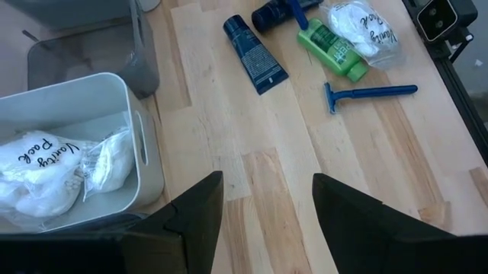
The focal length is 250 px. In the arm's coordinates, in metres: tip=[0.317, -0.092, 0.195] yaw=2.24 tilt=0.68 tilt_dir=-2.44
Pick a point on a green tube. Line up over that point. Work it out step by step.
Green tube: at (331, 46)
Going straight down, the gripper lands at: (260, 207)
Offset right in the image ≈ 0.089 m
Offset up in the image ≈ 0.187 m
Image right, in the arm's axes = (cos(yaw), sin(yaw)) = (cos(2.24), sin(2.24)) = (-0.620, 0.784)
Image up, in the arm's axes = (-sin(yaw), cos(yaw)) = (-0.784, -0.620)
Move = offset right · image right + offset up · image up = 0.089 · (-0.620, 0.784) + 0.187 · (-0.784, -0.620) = (-0.202, -0.046) m
Target = tip + move = (0.317, -0.092) + (-0.202, -0.046) = (0.115, -0.138) m
Distance to move = √((-0.202)² + (-0.046)²) = 0.207 m
Lined up before moving (within 0.02 m)? 0.207 ≥ 0.02, so no
